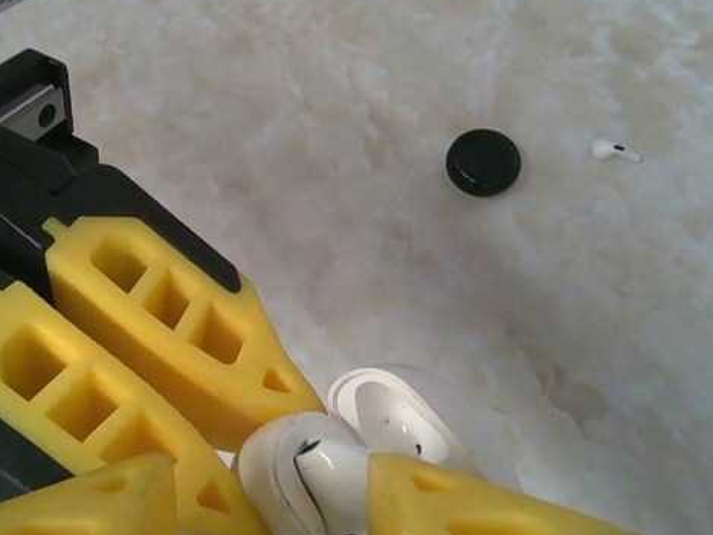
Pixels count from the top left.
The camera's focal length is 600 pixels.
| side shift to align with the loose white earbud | 23.3 centimeters to the right |
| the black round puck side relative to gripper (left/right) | Right |
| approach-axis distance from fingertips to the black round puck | 32.0 centimeters |
